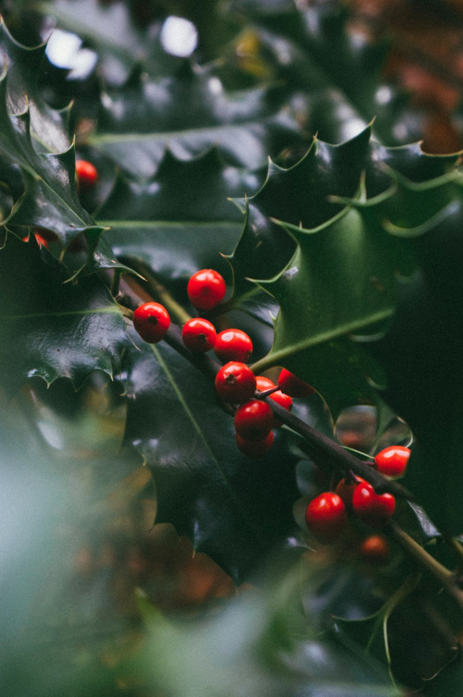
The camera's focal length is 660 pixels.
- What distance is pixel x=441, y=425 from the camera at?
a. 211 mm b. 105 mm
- b. 105 mm
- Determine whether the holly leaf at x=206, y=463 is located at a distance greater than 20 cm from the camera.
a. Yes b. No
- b. No
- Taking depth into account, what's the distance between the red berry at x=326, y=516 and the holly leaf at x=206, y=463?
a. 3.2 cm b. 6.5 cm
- a. 3.2 cm
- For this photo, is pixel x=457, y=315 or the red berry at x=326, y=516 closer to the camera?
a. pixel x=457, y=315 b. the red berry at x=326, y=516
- a. pixel x=457, y=315
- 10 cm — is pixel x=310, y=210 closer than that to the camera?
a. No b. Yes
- a. No
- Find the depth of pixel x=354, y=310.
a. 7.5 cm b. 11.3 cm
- b. 11.3 cm
